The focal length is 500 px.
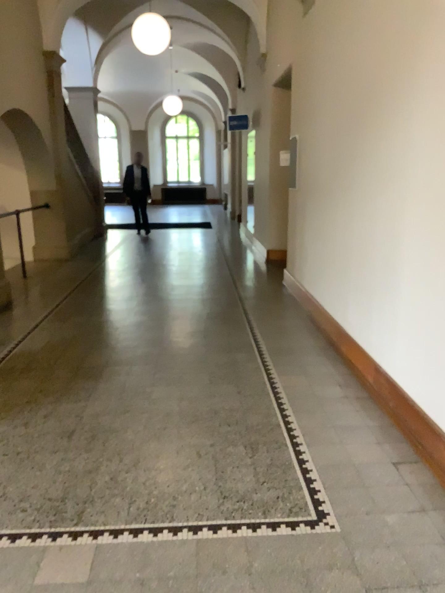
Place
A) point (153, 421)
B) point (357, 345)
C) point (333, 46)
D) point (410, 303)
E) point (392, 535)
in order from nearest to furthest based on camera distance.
1. point (392, 535)
2. point (410, 303)
3. point (153, 421)
4. point (357, 345)
5. point (333, 46)

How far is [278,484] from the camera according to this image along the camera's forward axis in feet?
7.73

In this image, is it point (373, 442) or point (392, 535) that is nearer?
point (392, 535)

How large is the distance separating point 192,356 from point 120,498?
179cm

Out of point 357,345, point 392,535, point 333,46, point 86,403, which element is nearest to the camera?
point 392,535

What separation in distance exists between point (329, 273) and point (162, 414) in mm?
1937

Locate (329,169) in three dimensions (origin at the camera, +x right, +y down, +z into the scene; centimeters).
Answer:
(89, -100, 414)

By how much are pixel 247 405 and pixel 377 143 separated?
1806 millimetres

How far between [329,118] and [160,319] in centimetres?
244

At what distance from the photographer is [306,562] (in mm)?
1885

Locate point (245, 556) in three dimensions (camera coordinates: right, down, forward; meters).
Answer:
(0.09, 1.02, 1.92)

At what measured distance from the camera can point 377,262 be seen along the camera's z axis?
120 inches

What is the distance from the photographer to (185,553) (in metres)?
1.94

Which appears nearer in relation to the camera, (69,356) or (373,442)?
(373,442)

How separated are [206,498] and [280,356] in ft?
6.03

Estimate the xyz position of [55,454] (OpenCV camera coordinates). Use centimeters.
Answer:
(-87, 86, 262)

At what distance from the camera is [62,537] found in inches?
80.3

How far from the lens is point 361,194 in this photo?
3.33m

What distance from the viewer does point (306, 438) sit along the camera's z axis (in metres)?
2.76

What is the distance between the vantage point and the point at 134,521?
212 cm

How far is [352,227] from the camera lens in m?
3.53

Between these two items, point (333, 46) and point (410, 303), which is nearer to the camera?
point (410, 303)

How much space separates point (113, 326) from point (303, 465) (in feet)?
9.00
